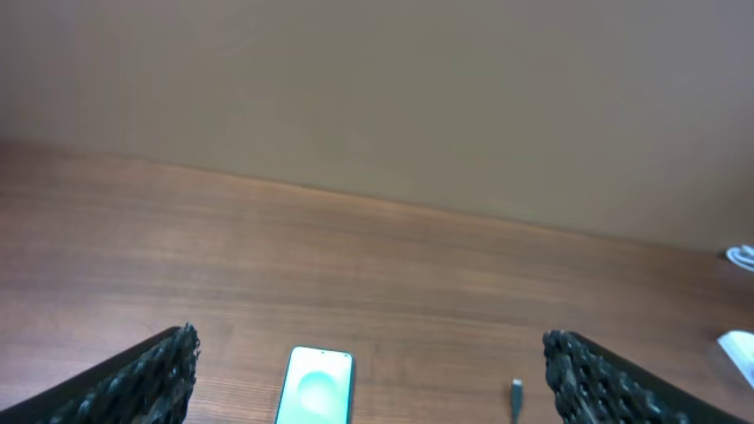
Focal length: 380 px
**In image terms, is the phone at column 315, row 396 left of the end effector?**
Yes

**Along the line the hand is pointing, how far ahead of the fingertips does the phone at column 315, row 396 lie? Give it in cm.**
Close to 19.1 cm.

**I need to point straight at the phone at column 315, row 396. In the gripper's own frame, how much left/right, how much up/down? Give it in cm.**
You'd move 6.3 cm to the left and 26.2 cm down.

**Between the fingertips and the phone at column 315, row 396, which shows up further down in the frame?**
In the frame, the phone at column 315, row 396 appears further down.

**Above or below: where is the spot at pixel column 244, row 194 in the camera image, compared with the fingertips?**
In the camera image, the spot at pixel column 244, row 194 is above the fingertips.

